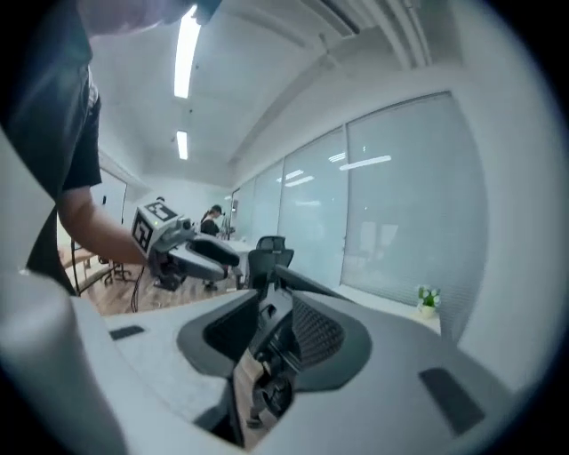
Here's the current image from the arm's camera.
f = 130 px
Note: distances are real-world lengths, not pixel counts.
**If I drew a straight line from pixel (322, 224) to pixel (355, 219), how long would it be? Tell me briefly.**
Estimated: 0.39 m.

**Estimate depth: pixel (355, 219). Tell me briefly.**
The depth is 1.17 m.

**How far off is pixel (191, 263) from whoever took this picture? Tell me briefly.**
It's 0.17 m away.

